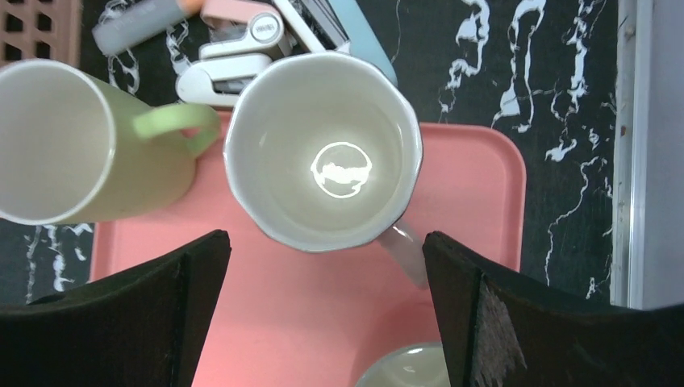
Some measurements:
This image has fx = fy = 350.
**Question:** How far does the TCP still need to travel forward to reach the level of the pink tray at column 305, row 302? (in mm) Return JSON.
**Answer:** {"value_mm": 23}

**Question:** Left of the end effector or right of it, where's the pink tray at column 305, row 302? Return JSON.
**Answer:** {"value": "left"}

